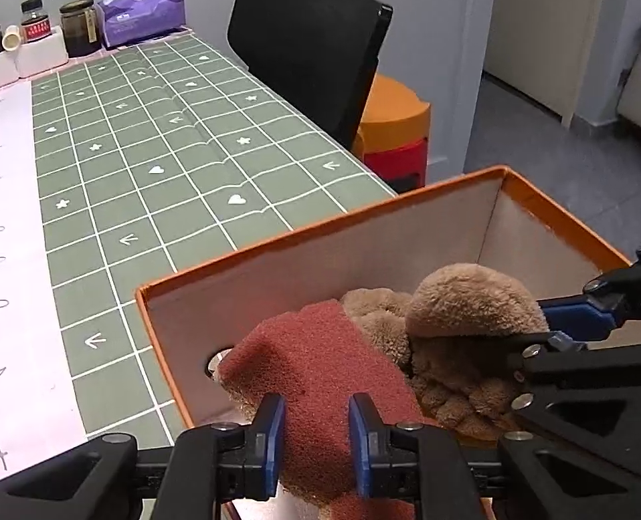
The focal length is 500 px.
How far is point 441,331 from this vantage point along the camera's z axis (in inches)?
7.71

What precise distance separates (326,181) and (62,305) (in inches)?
9.98

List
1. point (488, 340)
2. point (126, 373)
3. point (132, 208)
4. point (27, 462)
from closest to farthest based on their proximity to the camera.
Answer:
point (488, 340) → point (27, 462) → point (126, 373) → point (132, 208)

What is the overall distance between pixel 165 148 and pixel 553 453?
0.496 m

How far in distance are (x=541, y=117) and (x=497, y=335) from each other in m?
2.442

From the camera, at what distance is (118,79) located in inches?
26.31

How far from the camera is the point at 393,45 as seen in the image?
3.933ft

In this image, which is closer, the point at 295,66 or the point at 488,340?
the point at 488,340

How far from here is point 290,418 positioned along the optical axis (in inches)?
5.87

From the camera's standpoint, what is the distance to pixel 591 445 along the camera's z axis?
9.6cm

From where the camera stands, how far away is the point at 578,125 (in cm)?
214.4

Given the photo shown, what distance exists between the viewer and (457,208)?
0.272m

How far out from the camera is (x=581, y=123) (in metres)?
2.122

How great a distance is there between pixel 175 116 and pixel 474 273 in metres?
0.475

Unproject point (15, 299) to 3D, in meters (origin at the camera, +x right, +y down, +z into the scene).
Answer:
(-0.242, 0.029, 0.343)

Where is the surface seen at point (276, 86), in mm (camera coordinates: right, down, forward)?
(-63, -251, 692)

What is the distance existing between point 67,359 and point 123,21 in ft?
2.261

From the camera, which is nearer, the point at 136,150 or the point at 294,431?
the point at 294,431

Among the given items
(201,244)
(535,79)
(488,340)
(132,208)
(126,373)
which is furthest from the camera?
(535,79)

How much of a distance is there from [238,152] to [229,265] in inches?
12.12

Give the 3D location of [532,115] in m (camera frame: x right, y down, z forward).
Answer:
(1.048, -0.727, 2.261)

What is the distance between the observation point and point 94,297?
0.348 metres

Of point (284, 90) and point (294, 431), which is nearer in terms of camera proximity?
point (294, 431)
